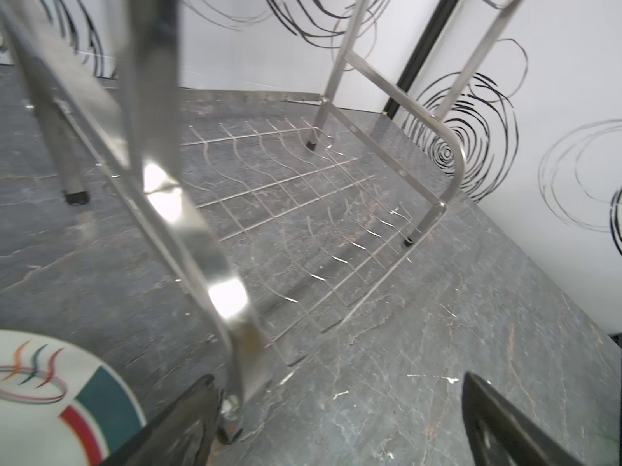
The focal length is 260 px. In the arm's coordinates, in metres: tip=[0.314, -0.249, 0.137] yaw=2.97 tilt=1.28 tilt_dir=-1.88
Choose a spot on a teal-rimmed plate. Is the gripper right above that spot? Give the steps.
Teal-rimmed plate: pixel (32, 395)
Going straight down, the gripper lands at: (262, 450)
Offset right in the image ~ -0.132 m
Offset up in the image ~ 0.016 m
Image right, in the arm's axes = (cos(yaw), sin(yaw)) = (cos(2.97), sin(2.97)) = (-0.985, 0.171)
Image up, in the arm's axes = (-sin(yaw), cos(yaw)) = (-0.171, -0.985)
Move = offset right * image right + offset up * image up = -0.132 * (-0.985, 0.171) + 0.016 * (-0.171, -0.985) = (0.127, -0.038) m
Goal = tip + move = (0.314, -0.249) + (0.127, -0.038) = (0.441, -0.287) m
Length of the move = sqrt(0.127**2 + (-0.038)**2) = 0.133 m
Lined up (within 0.02 m)? 0.133 >= 0.02, so no
